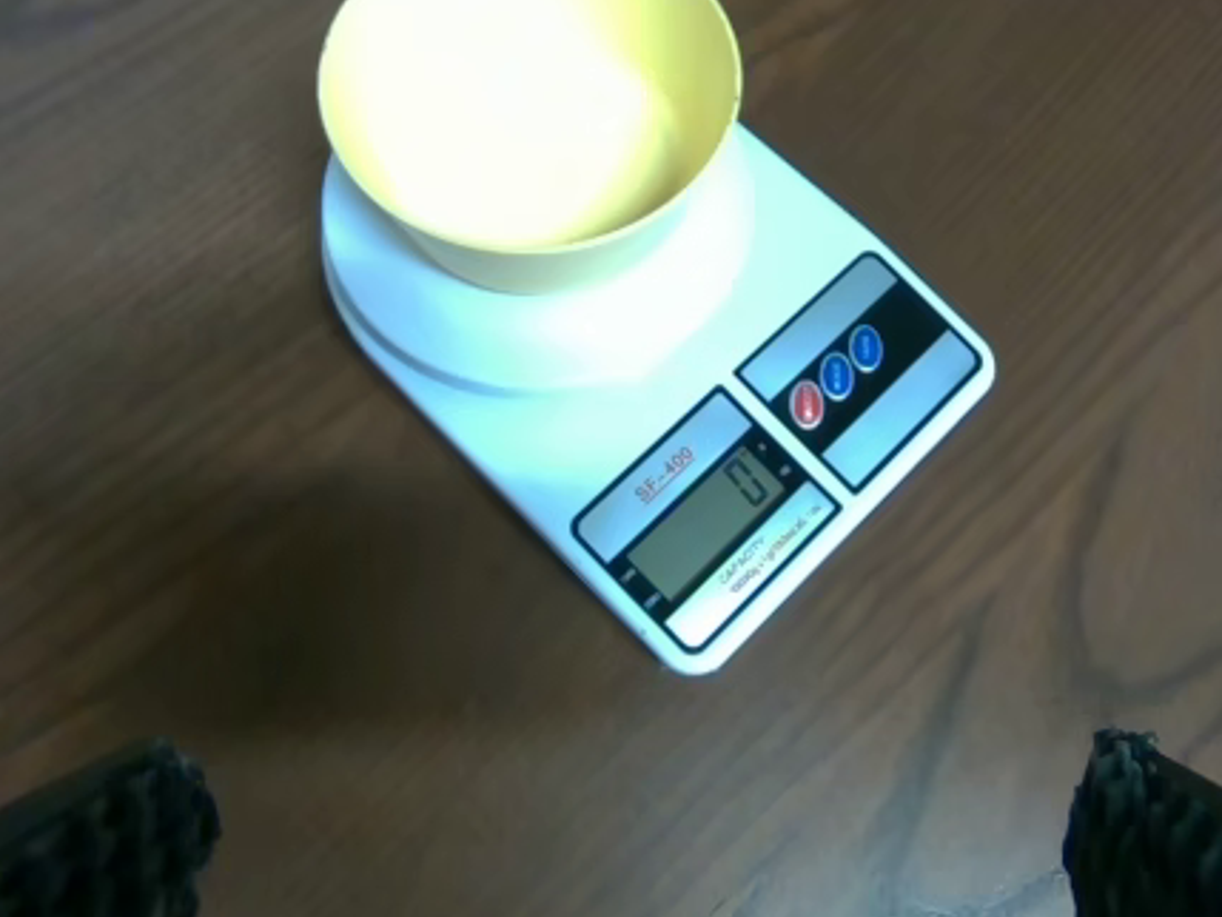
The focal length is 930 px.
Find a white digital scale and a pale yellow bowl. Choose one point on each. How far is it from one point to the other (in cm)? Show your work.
White digital scale: at (693, 405), depth ~ 29.4 cm
Pale yellow bowl: at (531, 78), depth ~ 30.6 cm
Offset in the image plane ~ 12.2 cm
Depth offset = 30.6 - 29.4 = 1.2 cm
Straight-line distance = sqrt(offset in the image plane**2 + depth offset**2) = sqrt(12.2**2 + 1.2**2) = 12.3 cm
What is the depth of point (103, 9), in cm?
37.0
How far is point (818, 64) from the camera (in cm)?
36.7
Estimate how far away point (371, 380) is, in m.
0.32
